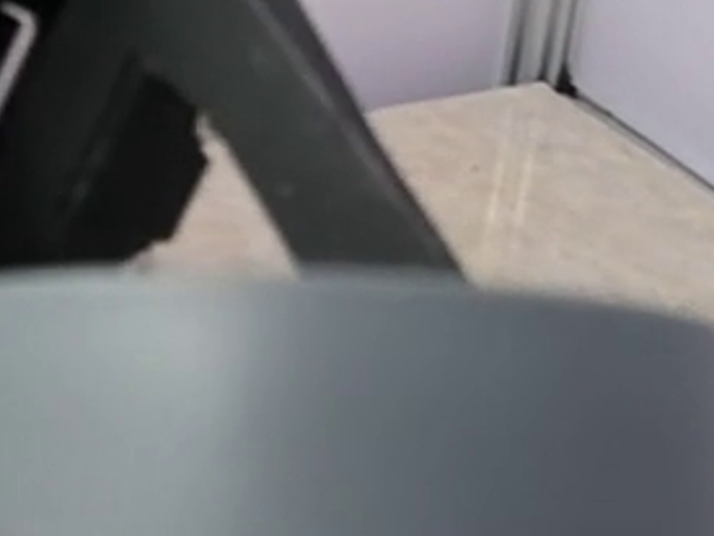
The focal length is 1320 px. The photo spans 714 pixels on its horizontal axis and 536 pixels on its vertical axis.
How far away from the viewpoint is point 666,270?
2.281 feet

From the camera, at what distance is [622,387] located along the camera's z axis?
5.5 centimetres

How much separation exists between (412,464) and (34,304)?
0.02m

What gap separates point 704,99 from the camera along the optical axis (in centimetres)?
82.4

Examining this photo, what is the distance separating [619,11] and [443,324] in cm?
86.0

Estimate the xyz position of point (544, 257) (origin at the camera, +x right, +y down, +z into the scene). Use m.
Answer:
(0.099, -0.006, 0.695)

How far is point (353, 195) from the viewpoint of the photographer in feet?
0.39

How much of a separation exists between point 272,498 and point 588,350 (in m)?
0.01

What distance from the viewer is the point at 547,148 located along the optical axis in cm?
80.6

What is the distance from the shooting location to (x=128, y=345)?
0.167ft

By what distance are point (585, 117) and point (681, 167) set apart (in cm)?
7.2

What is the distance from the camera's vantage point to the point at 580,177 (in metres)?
0.78

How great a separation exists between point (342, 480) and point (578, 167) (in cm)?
75.7

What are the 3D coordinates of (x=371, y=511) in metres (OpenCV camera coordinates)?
(0.001, 0.009, 0.049)

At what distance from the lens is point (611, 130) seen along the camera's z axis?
2.750 feet

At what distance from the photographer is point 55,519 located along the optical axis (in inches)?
1.97

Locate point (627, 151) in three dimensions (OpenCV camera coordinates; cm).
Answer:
(16.7, -7.3, 81.6)
